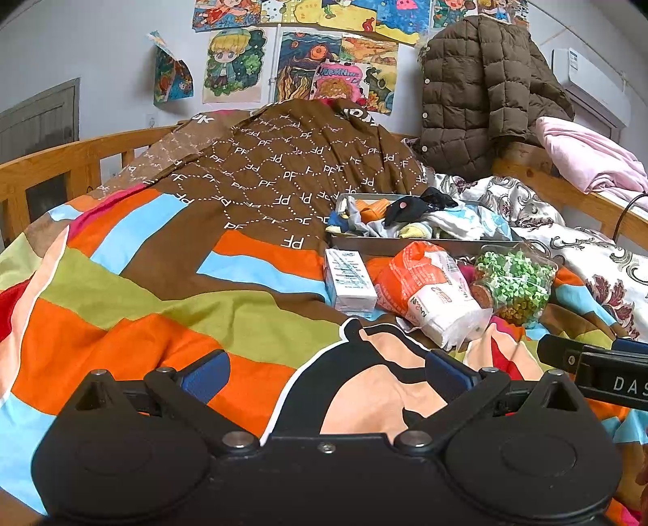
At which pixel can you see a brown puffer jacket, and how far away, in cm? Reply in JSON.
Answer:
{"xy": [481, 96], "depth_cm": 78.1}

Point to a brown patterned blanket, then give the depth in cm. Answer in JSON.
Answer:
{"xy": [283, 170], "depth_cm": 68.1}

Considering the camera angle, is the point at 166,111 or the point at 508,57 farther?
the point at 166,111

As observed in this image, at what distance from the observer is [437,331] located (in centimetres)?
30.8

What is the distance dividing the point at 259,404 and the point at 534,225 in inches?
26.57

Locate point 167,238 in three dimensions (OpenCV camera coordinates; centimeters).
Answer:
(-20.5, -5.4, 34.5)

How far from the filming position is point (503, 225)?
0.48m

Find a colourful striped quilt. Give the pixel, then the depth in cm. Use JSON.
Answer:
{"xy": [161, 291], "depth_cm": 27.9}

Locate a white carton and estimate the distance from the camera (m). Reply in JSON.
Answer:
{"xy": [349, 281], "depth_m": 0.391}

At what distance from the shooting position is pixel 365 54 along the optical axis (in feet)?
3.44

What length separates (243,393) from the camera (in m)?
0.21

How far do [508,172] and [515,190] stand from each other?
14.0 centimetres

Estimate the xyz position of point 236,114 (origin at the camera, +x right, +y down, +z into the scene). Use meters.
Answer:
(-0.357, -0.645, 1.008)

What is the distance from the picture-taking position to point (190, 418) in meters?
0.06

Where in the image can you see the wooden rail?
[60, 166]

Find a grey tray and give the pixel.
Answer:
(405, 243)

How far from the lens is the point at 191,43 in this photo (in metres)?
0.93

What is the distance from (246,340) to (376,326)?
0.15 m

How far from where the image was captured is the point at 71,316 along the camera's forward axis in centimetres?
18.4

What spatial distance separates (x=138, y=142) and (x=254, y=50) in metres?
0.70

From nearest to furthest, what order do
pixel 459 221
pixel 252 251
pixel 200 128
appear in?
1. pixel 252 251
2. pixel 459 221
3. pixel 200 128

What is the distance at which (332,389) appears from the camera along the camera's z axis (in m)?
0.23

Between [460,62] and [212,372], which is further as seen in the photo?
[460,62]
